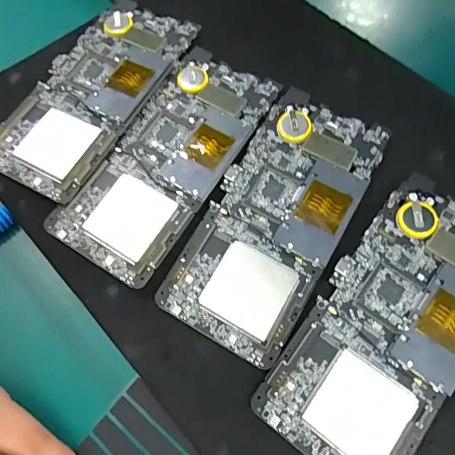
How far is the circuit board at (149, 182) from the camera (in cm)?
23.5
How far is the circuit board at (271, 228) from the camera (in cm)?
21.9
